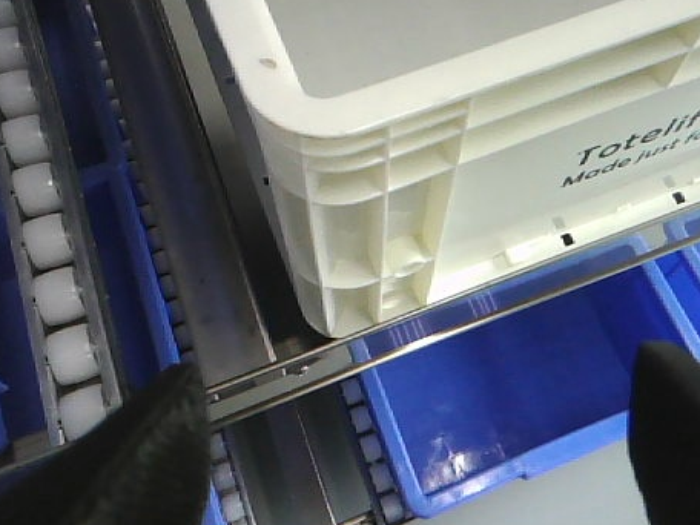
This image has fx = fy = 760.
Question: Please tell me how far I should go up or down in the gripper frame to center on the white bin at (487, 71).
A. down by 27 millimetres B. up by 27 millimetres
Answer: B.

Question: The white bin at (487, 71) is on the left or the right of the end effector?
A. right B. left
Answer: A.

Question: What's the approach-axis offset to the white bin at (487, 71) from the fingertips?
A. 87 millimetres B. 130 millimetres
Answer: B.

